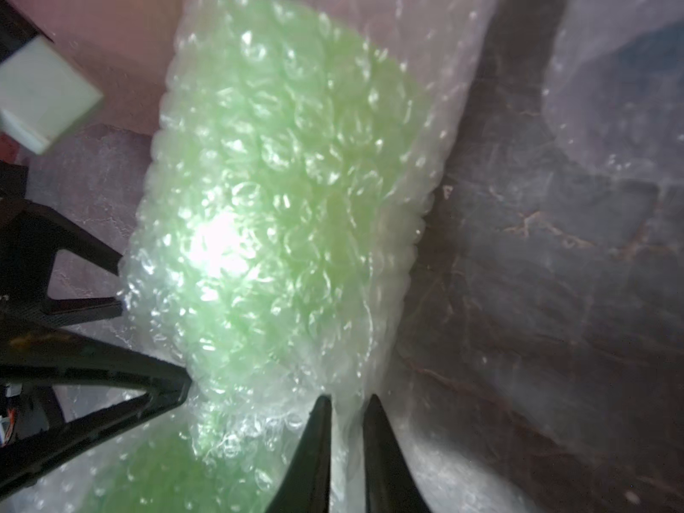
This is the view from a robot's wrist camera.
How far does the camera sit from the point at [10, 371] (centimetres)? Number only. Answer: 8.3
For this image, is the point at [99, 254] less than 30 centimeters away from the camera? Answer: Yes.
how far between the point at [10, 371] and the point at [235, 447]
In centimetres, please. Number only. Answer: 7.7
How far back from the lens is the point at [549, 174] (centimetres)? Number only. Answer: 10.8
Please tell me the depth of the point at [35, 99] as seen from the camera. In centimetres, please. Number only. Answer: 9.2
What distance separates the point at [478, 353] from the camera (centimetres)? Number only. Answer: 11.3
